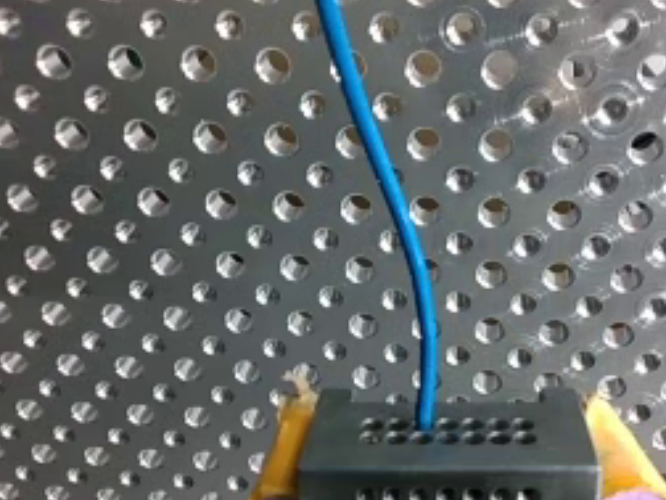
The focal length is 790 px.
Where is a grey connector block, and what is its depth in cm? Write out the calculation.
Pixel: (503, 458)
Opposite edges: (305, 449), (593, 449)
Apparent size = 593 - 305 = 288 px
Actual size ~ 4.3 cm
Depth = focal length * actual size / apparent size = 790 * 4.3 / 288 = 11.8 cm
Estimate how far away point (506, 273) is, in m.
0.241
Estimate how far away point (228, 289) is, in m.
0.250
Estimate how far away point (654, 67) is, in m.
0.206
